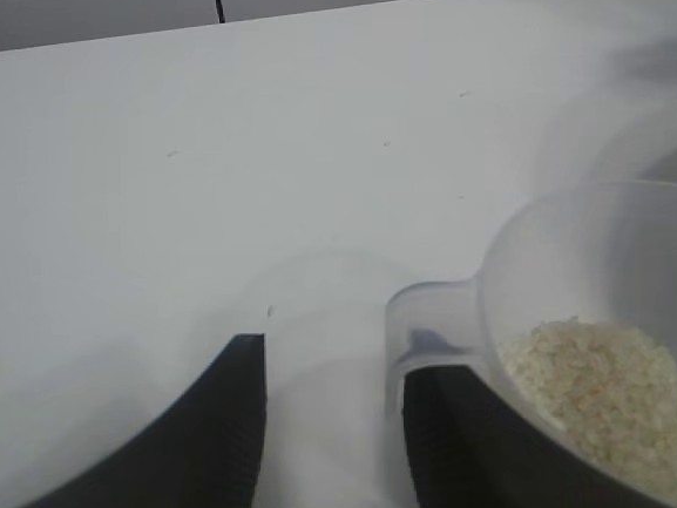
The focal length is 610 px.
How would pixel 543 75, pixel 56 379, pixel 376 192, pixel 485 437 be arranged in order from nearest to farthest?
pixel 485 437, pixel 56 379, pixel 376 192, pixel 543 75

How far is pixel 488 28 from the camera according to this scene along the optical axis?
0.345 meters

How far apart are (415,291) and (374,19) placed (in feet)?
0.695

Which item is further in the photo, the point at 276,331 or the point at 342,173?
the point at 342,173

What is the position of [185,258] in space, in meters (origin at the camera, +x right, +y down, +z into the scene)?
(-0.058, 0.002, 0.233)

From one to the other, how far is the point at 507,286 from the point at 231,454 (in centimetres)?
14.3

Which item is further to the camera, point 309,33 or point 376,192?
point 309,33

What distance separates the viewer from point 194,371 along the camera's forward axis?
7.80 inches

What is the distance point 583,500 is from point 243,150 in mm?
236

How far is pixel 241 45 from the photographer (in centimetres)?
34.7

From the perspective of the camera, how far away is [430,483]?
0.104 meters

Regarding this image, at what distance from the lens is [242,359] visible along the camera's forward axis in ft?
0.345

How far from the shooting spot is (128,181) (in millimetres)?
268

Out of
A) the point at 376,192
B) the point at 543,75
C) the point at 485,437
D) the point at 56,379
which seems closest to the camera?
the point at 485,437

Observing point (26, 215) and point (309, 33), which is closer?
point (26, 215)

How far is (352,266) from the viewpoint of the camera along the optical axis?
225mm

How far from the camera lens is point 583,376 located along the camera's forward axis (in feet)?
0.596

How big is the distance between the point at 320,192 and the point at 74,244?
0.100m

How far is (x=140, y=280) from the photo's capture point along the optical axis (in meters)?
0.226

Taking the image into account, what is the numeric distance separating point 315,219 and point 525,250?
0.082 meters

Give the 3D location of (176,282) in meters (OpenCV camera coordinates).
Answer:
(-0.060, 0.010, 0.225)

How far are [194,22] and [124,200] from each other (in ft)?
0.661

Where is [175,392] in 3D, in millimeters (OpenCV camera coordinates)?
(-51, 43, 193)
